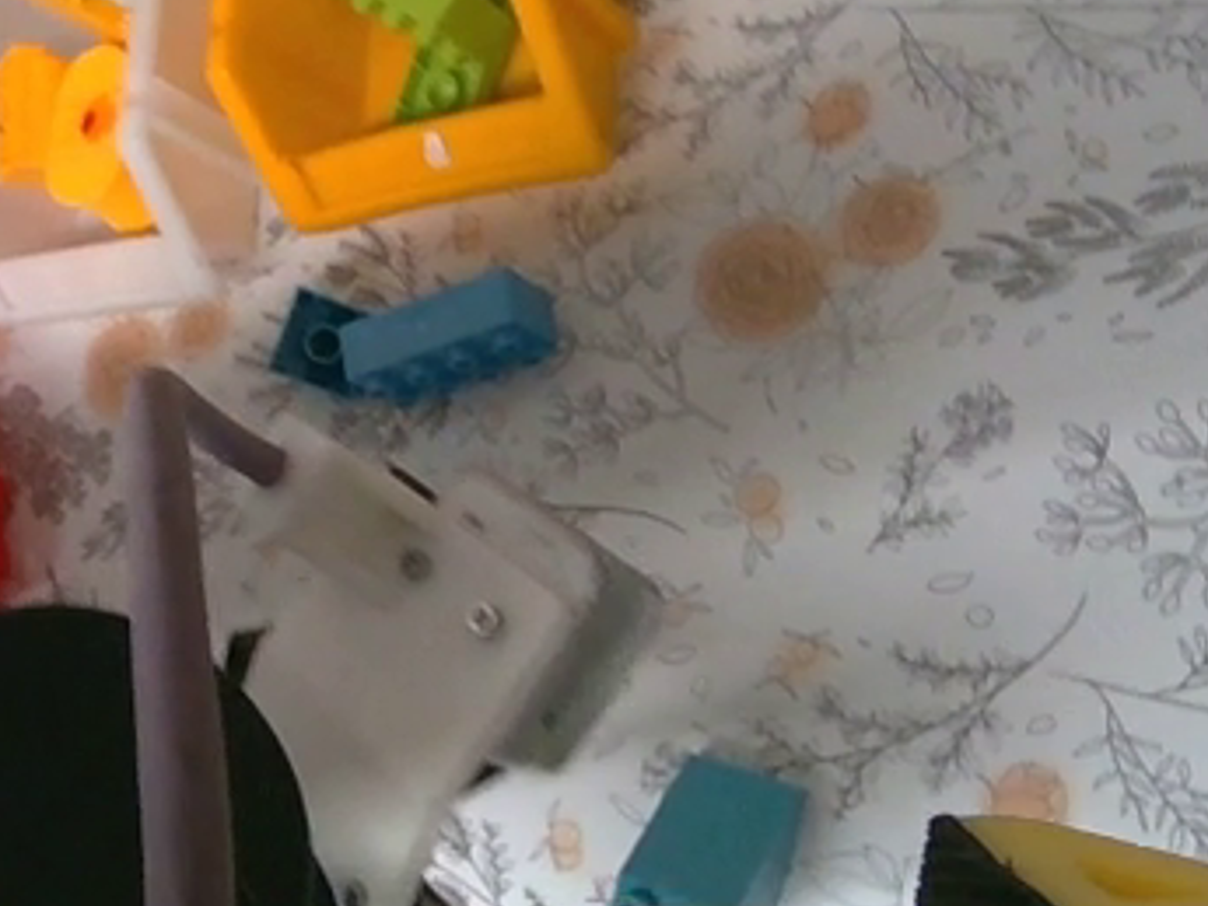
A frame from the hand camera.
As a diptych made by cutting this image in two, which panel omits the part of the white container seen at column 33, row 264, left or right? right
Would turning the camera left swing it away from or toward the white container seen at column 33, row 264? toward
